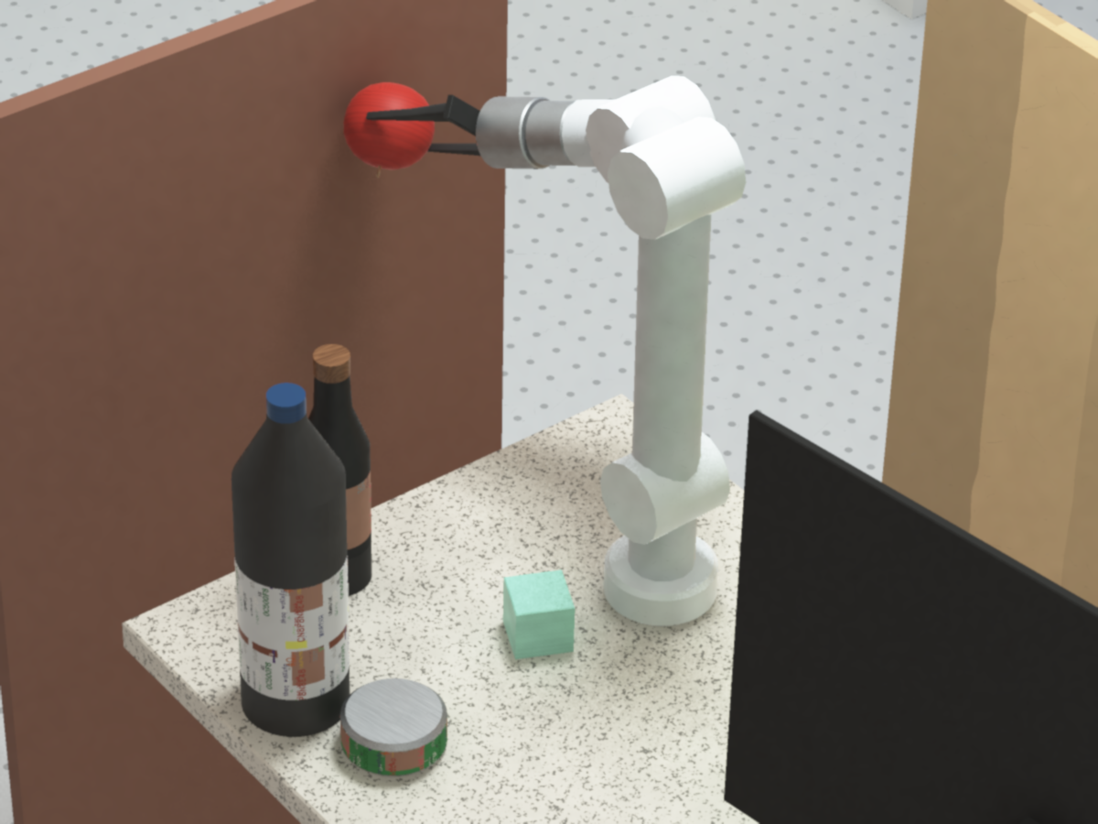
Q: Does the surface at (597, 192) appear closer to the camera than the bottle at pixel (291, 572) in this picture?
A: No
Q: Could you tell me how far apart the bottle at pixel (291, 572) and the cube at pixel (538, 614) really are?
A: 25 cm
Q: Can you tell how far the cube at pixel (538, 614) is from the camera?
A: 300 cm
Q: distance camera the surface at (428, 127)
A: 314 cm
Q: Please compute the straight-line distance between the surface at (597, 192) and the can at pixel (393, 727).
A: 205 cm
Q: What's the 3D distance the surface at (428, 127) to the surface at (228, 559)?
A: 49 cm
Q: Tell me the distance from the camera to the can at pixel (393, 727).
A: 291 cm
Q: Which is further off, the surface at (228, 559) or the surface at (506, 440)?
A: The surface at (506, 440)
